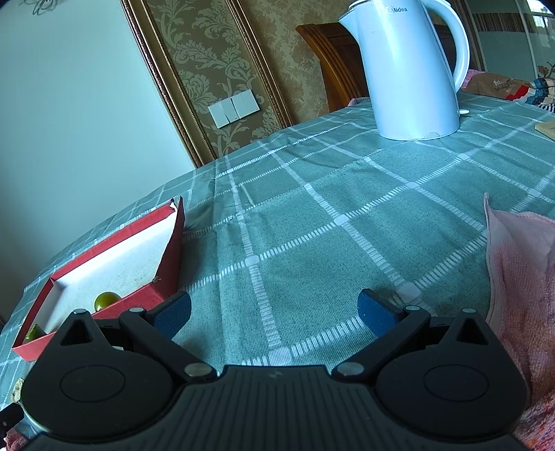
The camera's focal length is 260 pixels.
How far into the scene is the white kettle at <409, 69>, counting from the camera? around 271 mm
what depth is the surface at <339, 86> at around 896 mm
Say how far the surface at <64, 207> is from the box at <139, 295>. around 862 mm
